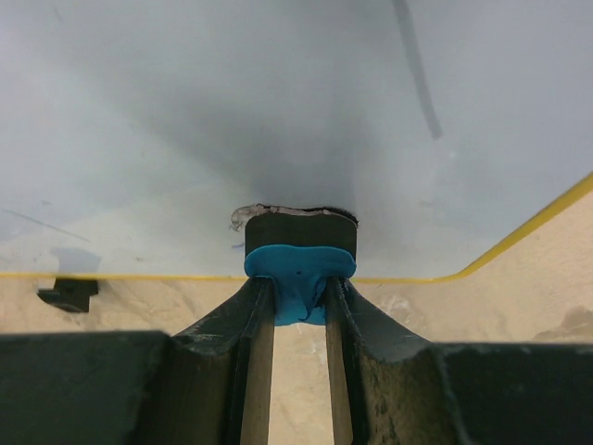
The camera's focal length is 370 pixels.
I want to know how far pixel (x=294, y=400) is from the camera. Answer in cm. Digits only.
25.7

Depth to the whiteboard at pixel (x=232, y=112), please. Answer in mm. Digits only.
86

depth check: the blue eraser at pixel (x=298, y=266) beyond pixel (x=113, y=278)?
nope

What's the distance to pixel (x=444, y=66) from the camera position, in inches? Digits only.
2.9

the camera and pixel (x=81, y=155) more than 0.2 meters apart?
nope

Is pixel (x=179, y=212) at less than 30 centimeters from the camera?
yep

